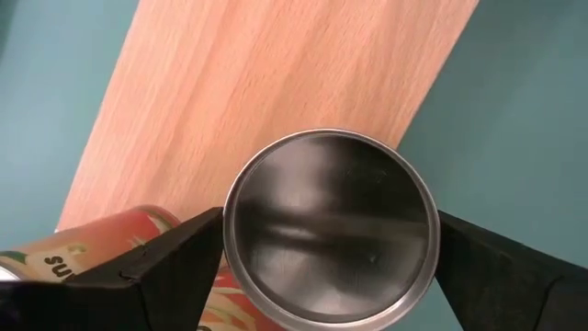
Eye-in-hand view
fingertips to the can at <56, 257> along approach axis - 0.012 m.
sideways and up-down fingertip shift to the can at <56, 257> - 0.117 m to the left, 0.027 m down.
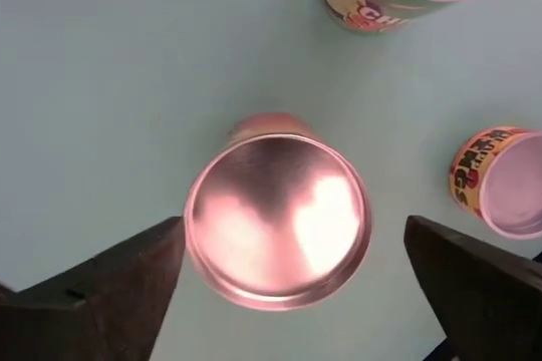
fingertips to the can at <520, 168> along approach axis - 0.088 m.
